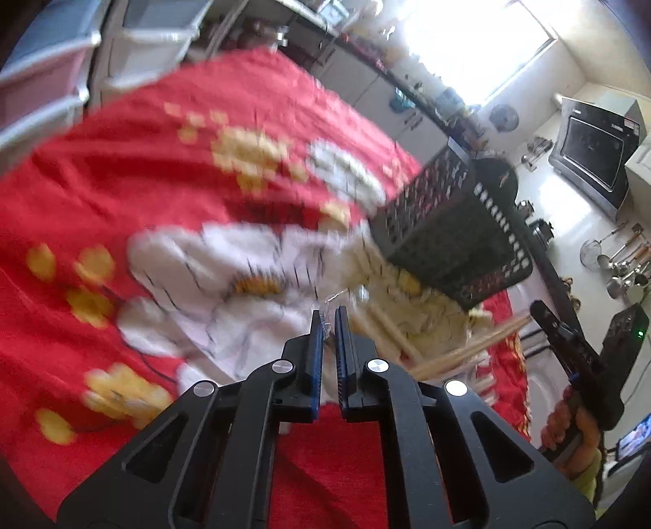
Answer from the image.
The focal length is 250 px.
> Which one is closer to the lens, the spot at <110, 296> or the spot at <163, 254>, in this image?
the spot at <110, 296>
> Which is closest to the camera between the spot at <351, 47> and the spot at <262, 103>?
the spot at <262, 103>
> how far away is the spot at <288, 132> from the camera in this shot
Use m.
approx. 0.253 m
